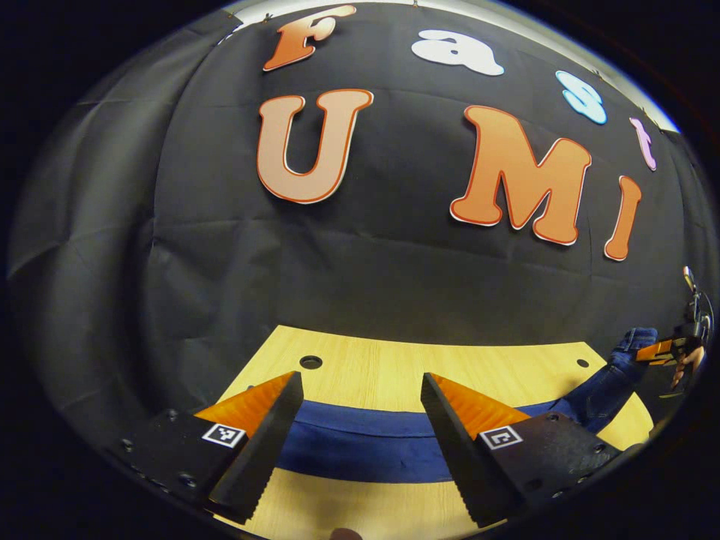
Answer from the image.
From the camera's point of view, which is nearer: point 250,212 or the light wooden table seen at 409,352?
Point 250,212, by the look of it.
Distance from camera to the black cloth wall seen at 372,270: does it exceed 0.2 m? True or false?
true
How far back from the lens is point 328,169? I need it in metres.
Roughly 0.369 m from the viewpoint.
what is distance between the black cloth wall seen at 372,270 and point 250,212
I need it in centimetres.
Looks like 28.3 cm.
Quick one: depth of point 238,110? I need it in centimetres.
Roughly 32.2 cm from the viewpoint.
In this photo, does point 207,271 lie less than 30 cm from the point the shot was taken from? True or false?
false
